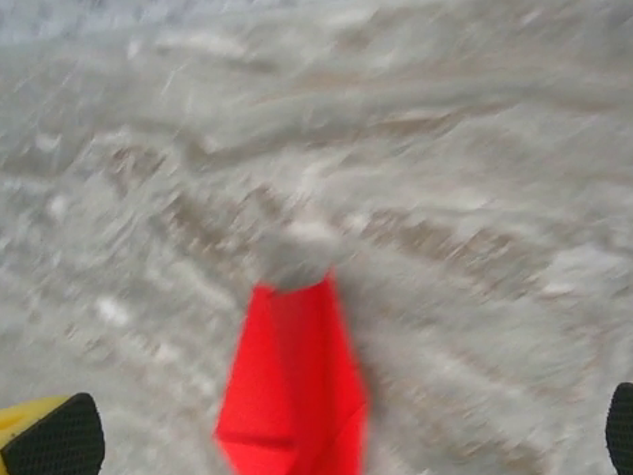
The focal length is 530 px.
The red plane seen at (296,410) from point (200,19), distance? 35.2 cm.
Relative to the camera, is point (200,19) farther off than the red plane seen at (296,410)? Yes.
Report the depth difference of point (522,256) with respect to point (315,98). -8.4 cm.
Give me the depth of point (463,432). 30.4 cm.
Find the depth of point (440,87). 38.8 cm.
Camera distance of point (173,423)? 35.0 cm.
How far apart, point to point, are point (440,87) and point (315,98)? 9.7 cm.
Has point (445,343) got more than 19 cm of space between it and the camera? Yes.
